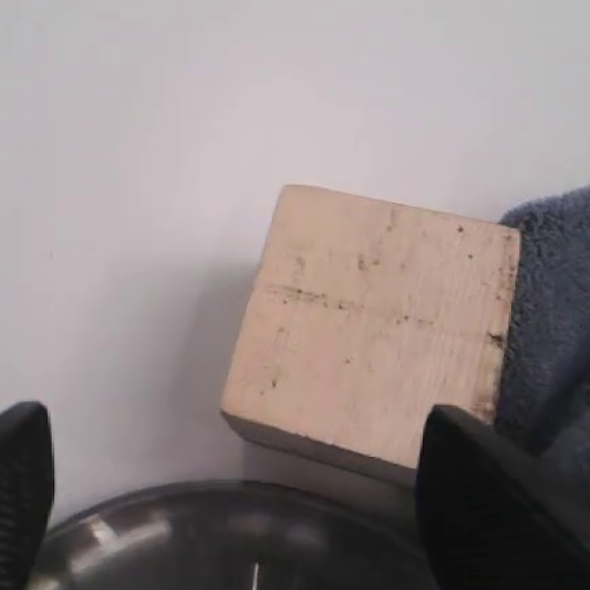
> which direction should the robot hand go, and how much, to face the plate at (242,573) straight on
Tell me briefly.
5 millimetres right and 108 millimetres down should do it.
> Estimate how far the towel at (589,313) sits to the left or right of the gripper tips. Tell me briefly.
About 113 millimetres right, I think.
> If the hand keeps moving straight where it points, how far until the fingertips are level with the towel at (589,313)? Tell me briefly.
96 millimetres in the pointing direction.
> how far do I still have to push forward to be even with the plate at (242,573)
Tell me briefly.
Roughly 97 millimetres.
